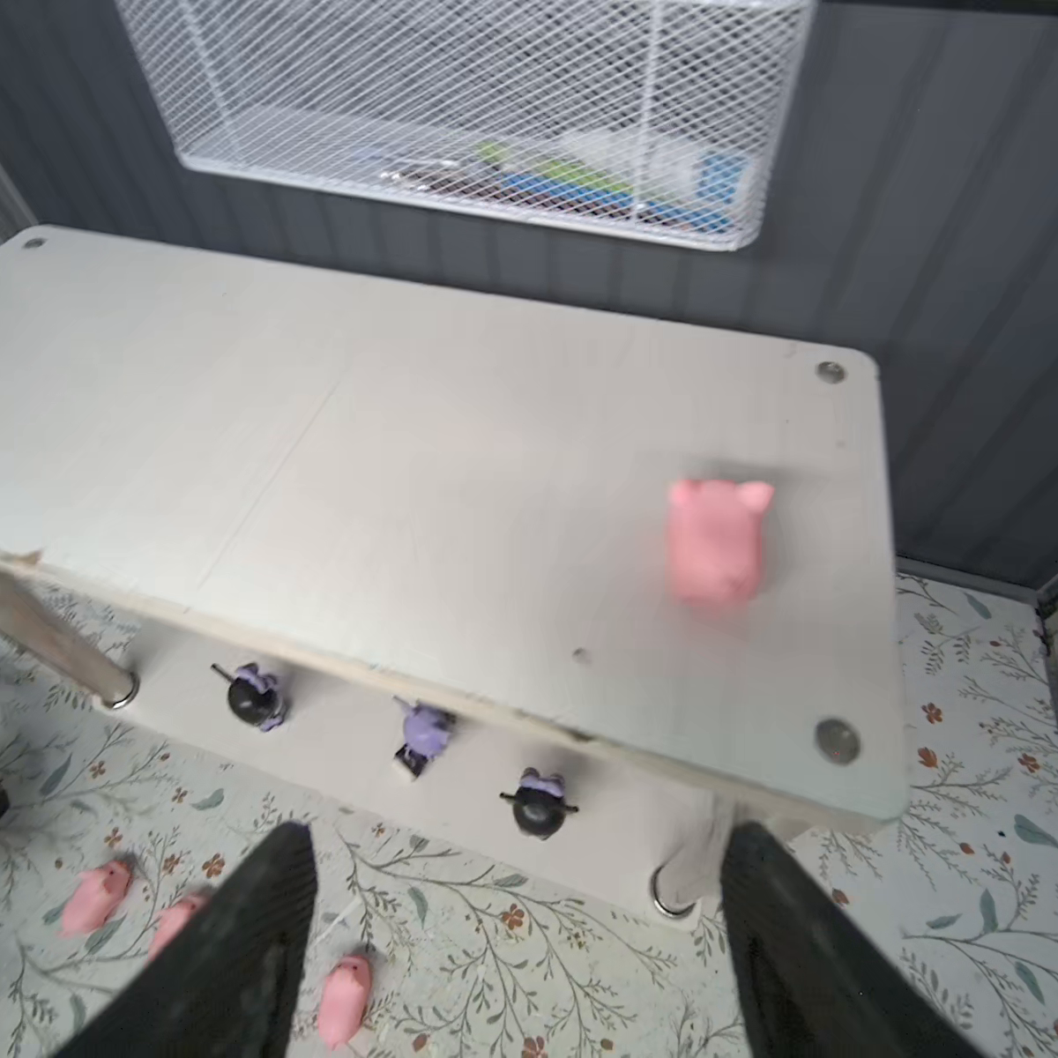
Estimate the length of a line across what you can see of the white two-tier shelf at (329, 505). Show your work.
Physical size ≈ 35.0 cm
Edge pixels: (287, 780), (365, 276)
Apparent size = √((365 − 287)² + (780 − 276)²) = 510 px
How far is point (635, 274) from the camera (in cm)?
50.2
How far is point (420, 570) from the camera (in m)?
0.21
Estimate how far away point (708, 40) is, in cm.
27.2
